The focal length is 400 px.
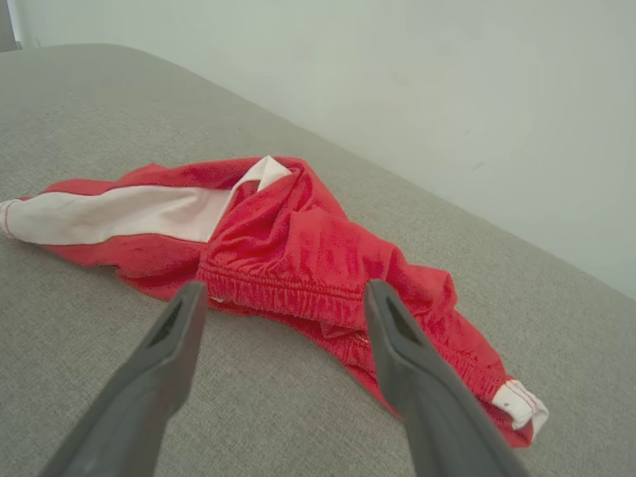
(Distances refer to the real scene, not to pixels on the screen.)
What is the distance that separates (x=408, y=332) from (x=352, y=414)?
13.6cm

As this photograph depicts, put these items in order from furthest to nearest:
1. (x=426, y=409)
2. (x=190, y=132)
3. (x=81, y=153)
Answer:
(x=190, y=132) > (x=81, y=153) > (x=426, y=409)

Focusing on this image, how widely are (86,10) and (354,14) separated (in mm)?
597

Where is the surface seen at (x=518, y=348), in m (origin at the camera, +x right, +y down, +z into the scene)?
(0.136, 0.075, 0.268)

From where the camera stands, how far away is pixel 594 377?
264mm

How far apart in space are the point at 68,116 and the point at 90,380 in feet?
0.945

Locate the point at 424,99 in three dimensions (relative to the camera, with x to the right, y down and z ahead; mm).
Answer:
(139, -182, 551)

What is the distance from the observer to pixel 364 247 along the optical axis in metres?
0.212

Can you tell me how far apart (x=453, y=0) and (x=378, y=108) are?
5.94 inches

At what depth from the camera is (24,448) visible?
17.0cm

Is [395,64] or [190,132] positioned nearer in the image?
[190,132]

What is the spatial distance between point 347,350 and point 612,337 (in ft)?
0.747

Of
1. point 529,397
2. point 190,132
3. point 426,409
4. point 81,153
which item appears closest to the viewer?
point 426,409

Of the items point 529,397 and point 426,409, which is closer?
point 426,409

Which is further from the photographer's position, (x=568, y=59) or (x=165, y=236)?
(x=568, y=59)

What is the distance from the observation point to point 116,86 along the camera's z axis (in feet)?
1.490

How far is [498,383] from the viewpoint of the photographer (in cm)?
20.9

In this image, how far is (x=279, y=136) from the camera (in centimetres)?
43.5

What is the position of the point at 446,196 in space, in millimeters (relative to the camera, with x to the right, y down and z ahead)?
(182, -58, 585)

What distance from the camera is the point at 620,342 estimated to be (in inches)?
11.84

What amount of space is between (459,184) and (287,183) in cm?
40.3

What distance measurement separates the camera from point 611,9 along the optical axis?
0.420 meters

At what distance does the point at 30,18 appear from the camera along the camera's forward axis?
92.3 centimetres
